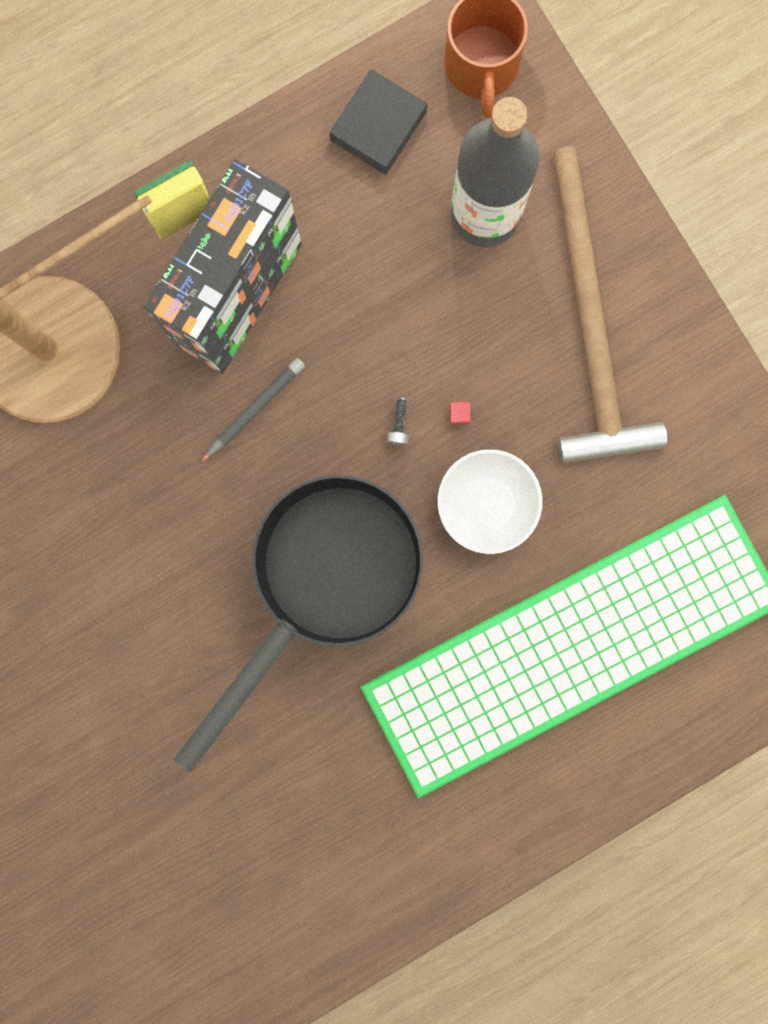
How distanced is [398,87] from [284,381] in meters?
0.34

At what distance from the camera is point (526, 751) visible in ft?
4.76

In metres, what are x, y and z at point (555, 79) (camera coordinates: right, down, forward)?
(0.186, -0.469, 1.500)

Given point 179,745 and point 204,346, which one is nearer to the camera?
point 204,346

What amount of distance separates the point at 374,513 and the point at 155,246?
373mm

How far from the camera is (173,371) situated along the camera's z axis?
4.857 ft

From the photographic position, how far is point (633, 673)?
1440 mm

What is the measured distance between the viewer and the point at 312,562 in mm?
1462

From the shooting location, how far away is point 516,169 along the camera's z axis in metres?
1.27

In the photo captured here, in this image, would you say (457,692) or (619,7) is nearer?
(457,692)

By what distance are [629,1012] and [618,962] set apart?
0.09 meters

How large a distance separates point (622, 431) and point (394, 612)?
0.31 meters

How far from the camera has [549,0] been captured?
245.3 cm

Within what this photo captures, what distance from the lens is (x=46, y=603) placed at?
1.47m

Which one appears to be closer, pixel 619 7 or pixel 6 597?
pixel 6 597

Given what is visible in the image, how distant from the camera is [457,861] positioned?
4.741 ft

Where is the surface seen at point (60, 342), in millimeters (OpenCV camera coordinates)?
(-344, -180, 1469)
